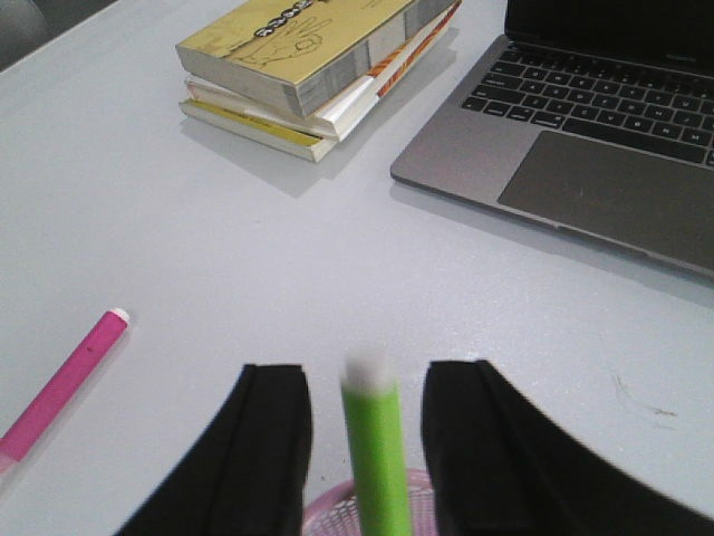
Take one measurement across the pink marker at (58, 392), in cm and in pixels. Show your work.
Real span ≈ 1.5 cm
Opposite edges: (47, 384), (69, 401)
Span in pixels = √((69 - 47)² + (401 - 384)²) = 28 px
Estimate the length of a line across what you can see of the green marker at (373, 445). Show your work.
Real span ≈ 1.4 cm
Opposite edges: (349, 448), (401, 443)
Span in pixels = √((401 - 349)² + (448 - 443)²) = 52 px
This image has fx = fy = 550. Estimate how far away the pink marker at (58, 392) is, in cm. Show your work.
Depth = focal length · real span / span in pixels = 550 · 1.5 / 28 = 29.5 cm
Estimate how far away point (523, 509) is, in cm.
7.7
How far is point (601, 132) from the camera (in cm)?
40.4
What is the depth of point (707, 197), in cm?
35.2
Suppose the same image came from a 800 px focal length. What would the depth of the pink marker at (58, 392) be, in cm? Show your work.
Depth = focal length · real span / span in pixels = 800 · 1.5 / 28 = 42.9 cm
